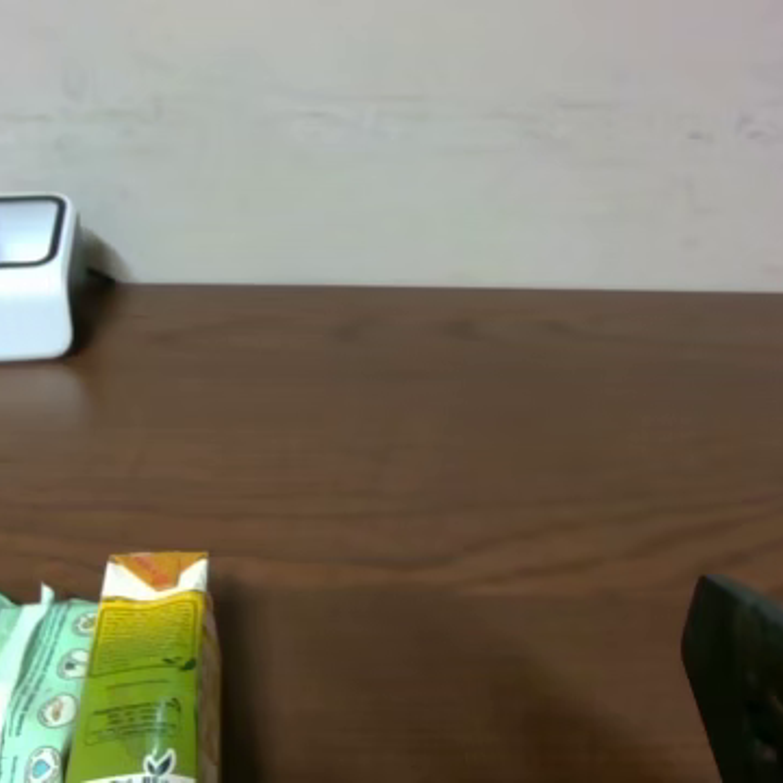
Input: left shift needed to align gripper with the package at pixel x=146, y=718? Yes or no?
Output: yes
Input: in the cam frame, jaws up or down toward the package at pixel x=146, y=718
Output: down
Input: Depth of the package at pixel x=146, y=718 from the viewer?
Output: 19.9 cm
